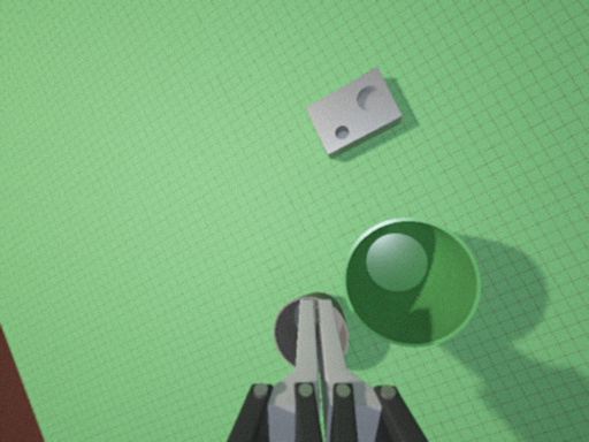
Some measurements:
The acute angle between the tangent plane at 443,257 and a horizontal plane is 79 degrees.
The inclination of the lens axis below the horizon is 76 degrees.
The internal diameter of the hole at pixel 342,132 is 0.4 in.
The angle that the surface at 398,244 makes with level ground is 0 degrees.
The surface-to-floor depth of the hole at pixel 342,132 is 0.6 in.
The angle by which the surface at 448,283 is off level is 81 degrees.
